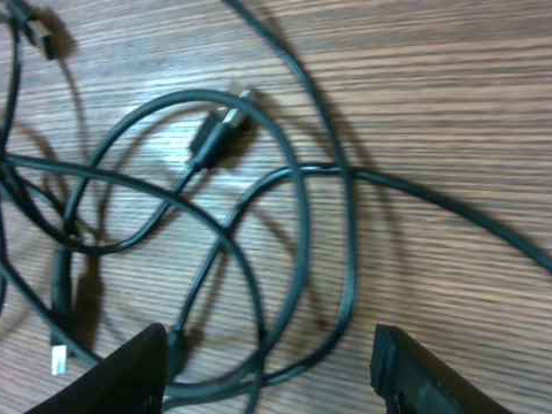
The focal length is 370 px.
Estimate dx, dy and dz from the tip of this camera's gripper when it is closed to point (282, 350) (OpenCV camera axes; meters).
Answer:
(0.002, 0.012, 0.027)

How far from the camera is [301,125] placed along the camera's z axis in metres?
0.122

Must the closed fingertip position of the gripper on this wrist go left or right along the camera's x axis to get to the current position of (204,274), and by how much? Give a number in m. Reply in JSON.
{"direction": "left", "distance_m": 0.025}

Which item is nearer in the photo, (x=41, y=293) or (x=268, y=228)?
(x=268, y=228)

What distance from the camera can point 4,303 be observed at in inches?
6.84

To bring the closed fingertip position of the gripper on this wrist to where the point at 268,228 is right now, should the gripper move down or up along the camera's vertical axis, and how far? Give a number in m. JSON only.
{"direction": "up", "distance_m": 0.027}

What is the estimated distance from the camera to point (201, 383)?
13.2 centimetres

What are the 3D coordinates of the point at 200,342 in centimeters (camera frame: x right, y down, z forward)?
(-2.7, 4.8, 13.3)

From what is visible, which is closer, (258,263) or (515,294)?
(515,294)

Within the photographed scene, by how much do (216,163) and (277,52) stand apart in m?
0.043

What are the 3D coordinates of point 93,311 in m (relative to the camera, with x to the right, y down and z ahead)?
(-0.075, 0.043, 0.153)

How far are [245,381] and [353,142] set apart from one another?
0.086 m

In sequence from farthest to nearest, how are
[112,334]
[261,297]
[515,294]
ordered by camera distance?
[112,334], [261,297], [515,294]

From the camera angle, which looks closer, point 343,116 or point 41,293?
point 343,116

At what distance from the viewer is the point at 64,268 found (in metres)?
0.149

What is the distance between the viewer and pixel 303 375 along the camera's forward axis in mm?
119

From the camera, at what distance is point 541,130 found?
0.097 metres

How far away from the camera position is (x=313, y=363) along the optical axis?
116 millimetres

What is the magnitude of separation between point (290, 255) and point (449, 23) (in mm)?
84

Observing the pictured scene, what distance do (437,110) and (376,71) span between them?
0.022 m

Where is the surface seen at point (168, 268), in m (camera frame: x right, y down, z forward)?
(-0.040, 0.023, 0.140)

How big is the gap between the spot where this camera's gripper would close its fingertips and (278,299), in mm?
28

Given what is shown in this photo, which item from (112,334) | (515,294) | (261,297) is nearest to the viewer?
(515,294)

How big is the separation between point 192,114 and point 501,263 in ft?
0.364

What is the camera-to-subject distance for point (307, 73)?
0.399 ft

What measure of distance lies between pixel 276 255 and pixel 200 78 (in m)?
0.071

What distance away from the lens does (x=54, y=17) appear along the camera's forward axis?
6.62 inches
